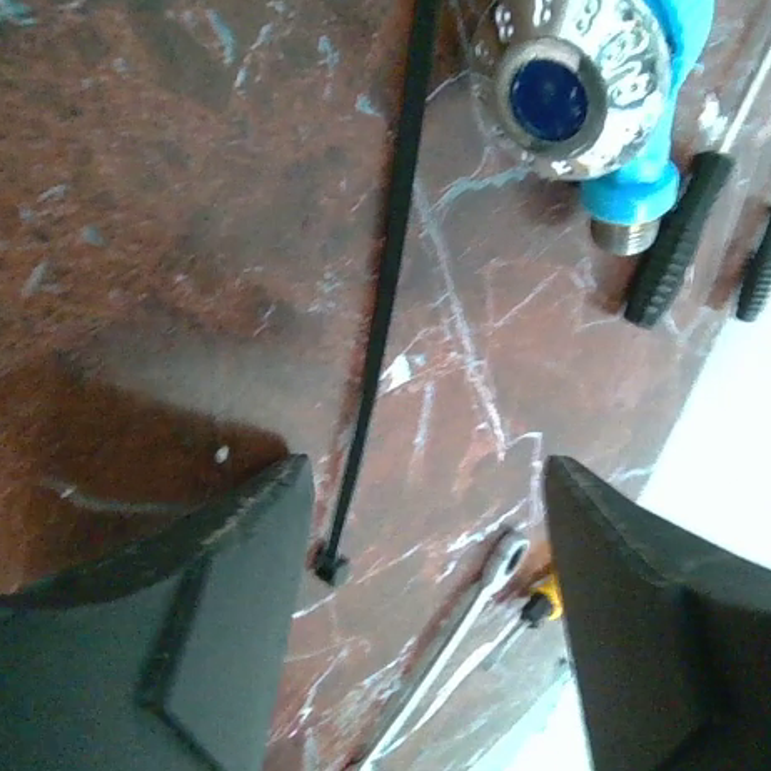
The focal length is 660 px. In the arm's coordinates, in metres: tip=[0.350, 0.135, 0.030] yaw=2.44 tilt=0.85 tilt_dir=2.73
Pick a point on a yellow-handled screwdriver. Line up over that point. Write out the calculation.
Yellow-handled screwdriver: at (544, 606)
Going straight down, the gripper lands at: (358, 435)
Offset right in the image ≈ 0.114 m
Offset up in the image ≈ -0.200 m
Image right, in the arm's axes = (cos(yaw), sin(yaw)) = (cos(2.44), sin(2.44)) = (-0.764, 0.645)
Image up, in the arm's axes = (-sin(yaw), cos(yaw)) = (-0.645, -0.764)
Move = offset right · image right + offset up · image up = 0.114 · (-0.764, 0.645) + (-0.200) · (-0.645, -0.764) = (0.042, 0.226) m
New position = tip + move = (0.350, 0.135) + (0.042, 0.226) = (0.392, 0.361) m
Length of the move = √(0.042² + 0.226²) = 0.230 m
Lined up before the move (within 0.02 m)? 0.230 ≥ 0.02, so no
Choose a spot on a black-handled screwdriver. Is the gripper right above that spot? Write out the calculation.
Black-handled screwdriver: at (666, 262)
Going straight down, the gripper lands at: (358, 435)
Offset right in the image ≈ 0.158 m
Offset up in the image ≈ -0.014 m (measured in the arm's xy plane; from this camera angle, the point appears above the landing spot)
Image right, in the arm's axes = (cos(yaw), sin(yaw)) = (cos(2.44), sin(2.44)) = (-0.764, 0.645)
Image up, in the arm's axes = (-sin(yaw), cos(yaw)) = (-0.645, -0.764)
Move = offset right · image right + offset up · image up = 0.158 · (-0.764, 0.645) + (-0.014) · (-0.645, -0.764) = (-0.112, 0.113) m
New position = tip + move = (0.350, 0.135) + (-0.112, 0.113) = (0.238, 0.248) m
Length of the move = √((-0.112)² + 0.113²) = 0.159 m
Lined up (within 0.02 m)? 0.159 ≥ 0.02, so no
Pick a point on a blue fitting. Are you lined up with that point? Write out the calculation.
Blue fitting: at (633, 196)
Going straight down, the gripper lands at: (358, 435)
Offset right in the image ≈ 0.091 m
Offset up in the image ≈ 0.036 m
Image right, in the arm's axes = (cos(yaw), sin(yaw)) = (cos(2.44), sin(2.44)) = (-0.764, 0.645)
Image up, in the arm's axes = (-sin(yaw), cos(yaw)) = (-0.645, -0.764)
Move = offset right · image right + offset up · image up = 0.091 · (-0.764, 0.645) + 0.036 · (-0.645, -0.764) = (-0.093, 0.031) m
New position = tip + move = (0.350, 0.135) + (-0.093, 0.031) = (0.257, 0.166) m
Length of the move = √((-0.093)² + 0.031²) = 0.098 m
Lined up (within 0.02 m)? 0.098 ≥ 0.02, so no
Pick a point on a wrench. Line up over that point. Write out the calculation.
Wrench: at (511, 548)
Going straight down, the gripper lands at: (358, 435)
Offset right in the image ≈ 0.077 m
Offset up in the image ≈ -0.118 m
Image right, in the arm's axes = (cos(yaw), sin(yaw)) = (cos(2.44), sin(2.44)) = (-0.764, 0.645)
Image up, in the arm's axes = (-sin(yaw), cos(yaw)) = (-0.645, -0.764)
Move = offset right · image right + offset up · image up = 0.077 · (-0.764, 0.645) + (-0.118) · (-0.645, -0.764) = (0.017, 0.140) m
New position = tip + move = (0.350, 0.135) + (0.017, 0.140) = (0.367, 0.275) m
Length of the move = √(0.017² + 0.140²) = 0.141 m
Lined up before the move (within 0.02 m)? 0.141 ≥ 0.02, so no
